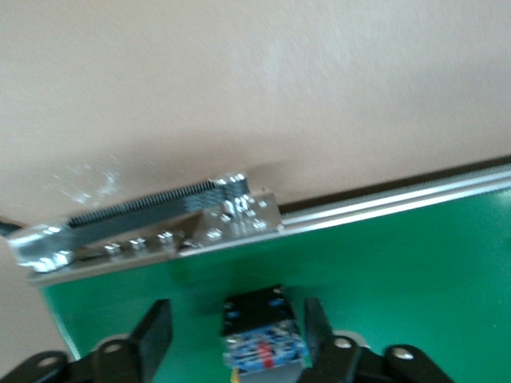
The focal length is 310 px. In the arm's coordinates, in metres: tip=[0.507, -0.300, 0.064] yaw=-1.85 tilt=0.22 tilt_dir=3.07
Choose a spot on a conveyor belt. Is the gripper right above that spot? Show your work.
Conveyor belt: at (399, 263)
Going straight down, the gripper lands at: (238, 311)
Error right in the image ≈ 0.087 m
Error up in the image ≈ 0.023 m
Image right, in the arm's axes = (cos(yaw), sin(yaw)) = (cos(-1.85), sin(-1.85)) = (-0.276, -0.961)
Image up, in the arm's axes = (-sin(yaw), cos(yaw)) = (0.961, -0.276)
Move = error right · image right + error up · image up = 0.087 · (-0.276, -0.961) + 0.023 · (0.961, -0.276) = (-0.002, -0.090) m
New position = tip + move = (0.507, -0.300) + (-0.002, -0.090) = (0.505, -0.390) m
Length of the move = √((-0.002)² + (-0.090)²) = 0.090 m
Lined up (within 0.02 m)? 0.090 ≥ 0.02, so no
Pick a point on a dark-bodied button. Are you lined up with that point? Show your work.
Dark-bodied button: at (259, 331)
Going straight down, the gripper lands at: (238, 311)
Error right in the image ≈ 0.010 m
Error up in the image ≈ 0.006 m (as if seen from straight overhead; perspective puts the point's pixel below the landing spot)
Image right, in the arm's axes = (cos(yaw), sin(yaw)) = (cos(-1.85), sin(-1.85)) = (-0.276, -0.961)
Image up, in the arm's axes = (-sin(yaw), cos(yaw)) = (0.961, -0.276)
Move = error right · image right + error up · image up = 0.010 · (-0.276, -0.961) + 0.006 · (0.961, -0.276) = (0.003, -0.011) m
New position = tip + move = (0.507, -0.300) + (0.003, -0.011) = (0.510, -0.311) m
Length of the move = √(0.003² + (-0.011)²) = 0.011 m
Lined up (within 0.02 m)? 0.011 < 0.02, so yes
